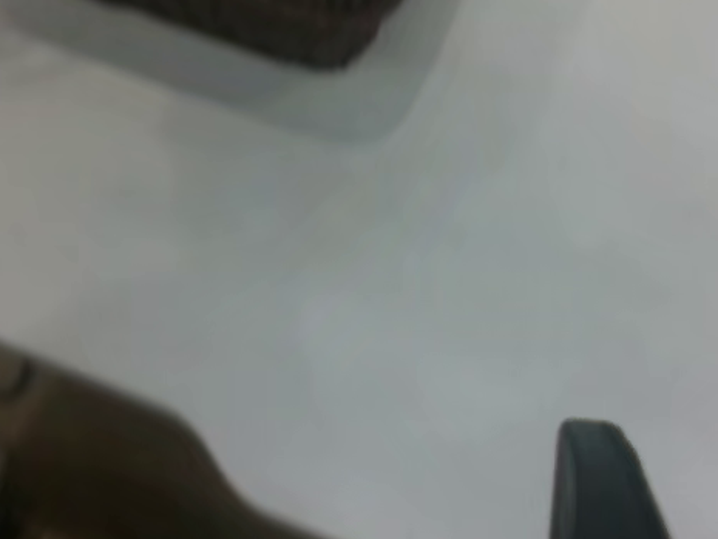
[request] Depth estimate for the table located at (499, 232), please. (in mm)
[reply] About 467mm.
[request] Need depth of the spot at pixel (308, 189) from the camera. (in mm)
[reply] About 477mm.
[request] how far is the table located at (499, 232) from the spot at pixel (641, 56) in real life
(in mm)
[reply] About 133mm.
